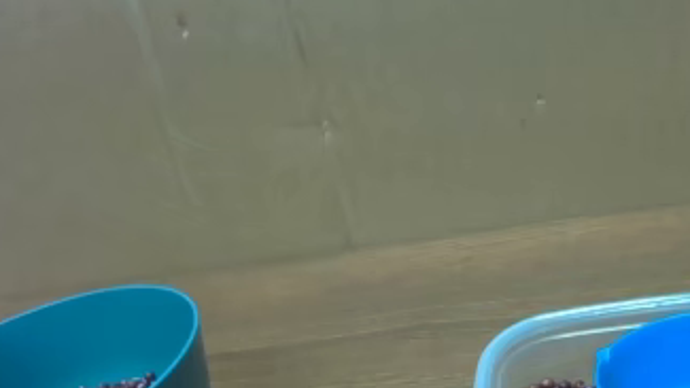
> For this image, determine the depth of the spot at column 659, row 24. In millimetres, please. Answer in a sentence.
The picture puts the spot at column 659, row 24 at a depth of 532 millimetres.
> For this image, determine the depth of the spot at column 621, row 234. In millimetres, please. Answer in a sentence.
The picture puts the spot at column 621, row 234 at a depth of 554 millimetres.
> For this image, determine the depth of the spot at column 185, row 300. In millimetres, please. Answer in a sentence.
The picture puts the spot at column 185, row 300 at a depth of 388 millimetres.
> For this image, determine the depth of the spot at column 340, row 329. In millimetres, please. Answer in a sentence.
The picture puts the spot at column 340, row 329 at a depth of 530 millimetres.
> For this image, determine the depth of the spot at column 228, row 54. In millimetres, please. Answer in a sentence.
The picture puts the spot at column 228, row 54 at a depth of 632 millimetres.
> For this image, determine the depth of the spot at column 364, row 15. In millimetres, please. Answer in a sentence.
The picture puts the spot at column 364, row 15 at a depth of 591 millimetres.
